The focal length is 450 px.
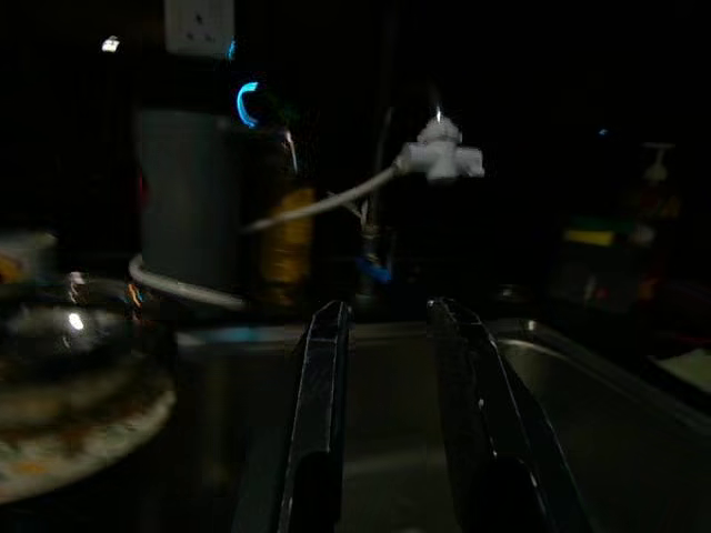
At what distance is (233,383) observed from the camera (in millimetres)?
533

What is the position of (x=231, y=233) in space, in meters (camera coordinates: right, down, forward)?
(-0.152, -0.033, 0.545)

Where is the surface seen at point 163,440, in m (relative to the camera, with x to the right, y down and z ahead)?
(-0.144, 0.133, 0.335)

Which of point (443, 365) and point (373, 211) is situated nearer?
point (443, 365)

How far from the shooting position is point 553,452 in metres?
0.066

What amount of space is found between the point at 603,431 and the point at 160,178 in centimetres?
58.5

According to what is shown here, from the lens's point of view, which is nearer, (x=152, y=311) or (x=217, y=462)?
(x=152, y=311)

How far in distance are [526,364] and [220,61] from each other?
22.96 inches

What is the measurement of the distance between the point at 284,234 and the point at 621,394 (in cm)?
45.3

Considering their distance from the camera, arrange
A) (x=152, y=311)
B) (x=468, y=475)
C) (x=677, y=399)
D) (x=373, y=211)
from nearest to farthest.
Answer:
(x=468, y=475) → (x=152, y=311) → (x=677, y=399) → (x=373, y=211)

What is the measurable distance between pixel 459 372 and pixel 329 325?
27 millimetres

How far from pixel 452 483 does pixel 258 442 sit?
0.115 feet

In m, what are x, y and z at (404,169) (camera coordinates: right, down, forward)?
(0.048, -0.094, 0.464)

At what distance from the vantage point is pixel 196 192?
1.654ft

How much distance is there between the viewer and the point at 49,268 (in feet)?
1.731

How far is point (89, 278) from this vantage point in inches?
16.53

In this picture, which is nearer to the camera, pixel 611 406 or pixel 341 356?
pixel 341 356

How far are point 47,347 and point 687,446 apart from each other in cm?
59.2

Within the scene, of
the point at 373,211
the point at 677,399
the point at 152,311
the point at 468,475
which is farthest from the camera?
the point at 373,211

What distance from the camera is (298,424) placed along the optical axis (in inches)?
2.69

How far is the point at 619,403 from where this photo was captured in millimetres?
520

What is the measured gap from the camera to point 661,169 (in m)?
0.737

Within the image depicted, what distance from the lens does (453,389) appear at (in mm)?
83
